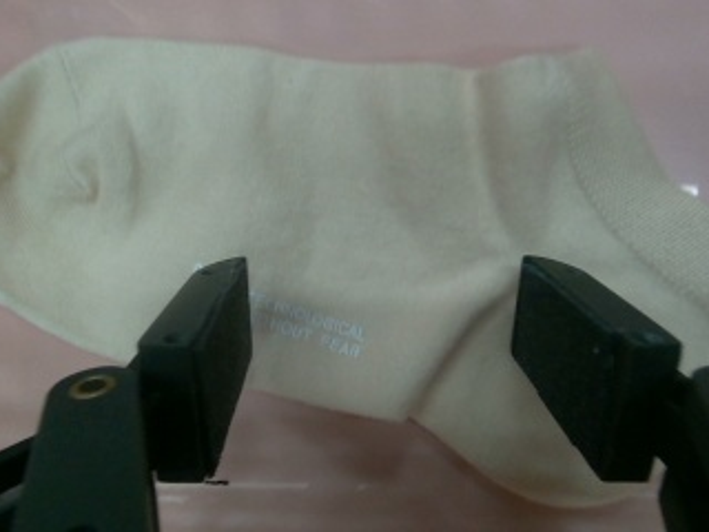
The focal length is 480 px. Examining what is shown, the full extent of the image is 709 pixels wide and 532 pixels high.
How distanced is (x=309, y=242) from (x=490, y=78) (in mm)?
57

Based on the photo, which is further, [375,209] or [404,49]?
[404,49]

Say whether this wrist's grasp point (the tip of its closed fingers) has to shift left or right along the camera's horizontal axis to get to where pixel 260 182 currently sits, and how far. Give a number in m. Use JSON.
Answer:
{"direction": "left", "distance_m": 0.027}

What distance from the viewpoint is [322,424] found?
4.56 inches

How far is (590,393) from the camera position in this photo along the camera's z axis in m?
0.07

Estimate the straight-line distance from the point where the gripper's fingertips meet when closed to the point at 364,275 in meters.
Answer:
0.02

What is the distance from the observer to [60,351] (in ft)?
0.40

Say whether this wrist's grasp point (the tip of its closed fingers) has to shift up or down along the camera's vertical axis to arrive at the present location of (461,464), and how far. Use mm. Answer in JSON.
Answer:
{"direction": "down", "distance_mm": 33}

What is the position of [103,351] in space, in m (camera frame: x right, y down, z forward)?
(-0.052, 0.018, 0.099)

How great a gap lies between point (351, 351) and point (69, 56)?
0.318 feet

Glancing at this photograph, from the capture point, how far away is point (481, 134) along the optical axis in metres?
0.11

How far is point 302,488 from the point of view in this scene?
11.5 cm

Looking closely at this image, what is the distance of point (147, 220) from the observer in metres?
0.10

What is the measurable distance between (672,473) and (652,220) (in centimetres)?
5.5

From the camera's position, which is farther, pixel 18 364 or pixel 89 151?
pixel 18 364

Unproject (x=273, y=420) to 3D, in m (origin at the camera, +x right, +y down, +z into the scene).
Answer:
(-0.020, 0.037, 0.116)

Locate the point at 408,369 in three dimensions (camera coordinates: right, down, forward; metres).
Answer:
(0.010, 0.020, 0.092)

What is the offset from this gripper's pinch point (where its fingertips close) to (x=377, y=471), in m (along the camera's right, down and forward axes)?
(-0.001, 0.042, 0.002)

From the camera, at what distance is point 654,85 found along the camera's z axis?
11.3 centimetres

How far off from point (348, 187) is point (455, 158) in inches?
1.09

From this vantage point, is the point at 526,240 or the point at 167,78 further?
the point at 167,78

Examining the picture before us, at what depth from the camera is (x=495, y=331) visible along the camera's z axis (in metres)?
0.09

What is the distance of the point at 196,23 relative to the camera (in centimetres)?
12.4

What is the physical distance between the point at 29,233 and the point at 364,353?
7.5 centimetres

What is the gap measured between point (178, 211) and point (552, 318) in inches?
2.92
